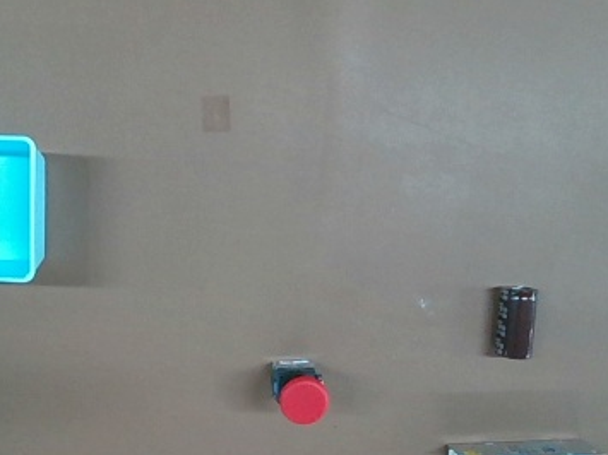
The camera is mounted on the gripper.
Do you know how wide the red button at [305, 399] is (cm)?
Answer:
roughly 3.7 centimetres
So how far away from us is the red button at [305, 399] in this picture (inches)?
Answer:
Roughly 20.3 inches from the viewpoint.
